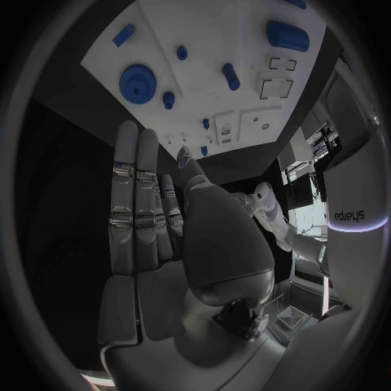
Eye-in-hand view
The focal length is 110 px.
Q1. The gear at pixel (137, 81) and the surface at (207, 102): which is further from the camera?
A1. The surface at (207, 102) lies farther out.

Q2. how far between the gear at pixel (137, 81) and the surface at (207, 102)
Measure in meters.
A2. Roughly 0.137 m.

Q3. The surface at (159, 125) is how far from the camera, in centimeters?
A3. Looks like 23.2 cm.

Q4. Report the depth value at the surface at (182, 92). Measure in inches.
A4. Estimated at 6.2 in.

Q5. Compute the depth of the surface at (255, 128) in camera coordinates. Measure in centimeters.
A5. 25.6 cm, roughly.

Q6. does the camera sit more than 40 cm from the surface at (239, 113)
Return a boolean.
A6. false

